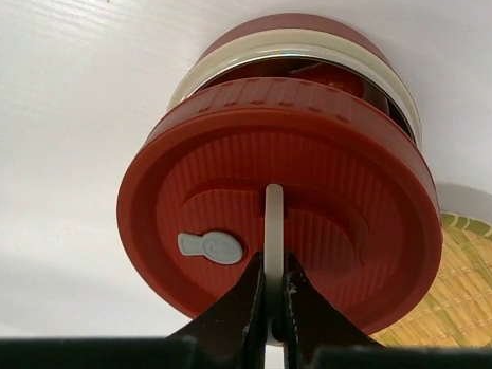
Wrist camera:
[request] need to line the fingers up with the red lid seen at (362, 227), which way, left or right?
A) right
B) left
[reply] A)
